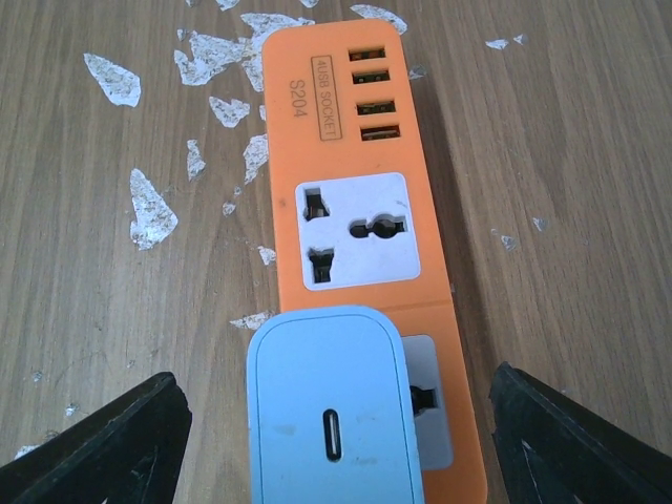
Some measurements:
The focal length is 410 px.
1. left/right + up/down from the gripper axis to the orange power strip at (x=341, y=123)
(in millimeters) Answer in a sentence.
In the gripper frame, pointing the fingers straight at the orange power strip at (x=341, y=123) calls for a shift of 1 mm right and 51 mm up.
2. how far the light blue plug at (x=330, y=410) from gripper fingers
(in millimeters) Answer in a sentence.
The straight-line distance between the gripper tips and the light blue plug at (x=330, y=410) is 27 mm.
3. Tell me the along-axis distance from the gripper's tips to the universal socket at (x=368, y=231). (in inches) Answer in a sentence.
Projected onto the approach axis, the distance from the fingertips to the universal socket at (x=368, y=231) comes to 1.8 in.
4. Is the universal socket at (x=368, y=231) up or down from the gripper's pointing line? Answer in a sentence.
In the gripper's own frame, pointing straight at the universal socket at (x=368, y=231) requires the gripper to move up.
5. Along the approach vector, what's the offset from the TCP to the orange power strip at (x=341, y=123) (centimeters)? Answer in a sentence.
The fingertips would come level with the orange power strip at (x=341, y=123) after a forward move of 6.6 cm.
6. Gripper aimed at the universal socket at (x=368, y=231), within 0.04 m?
yes
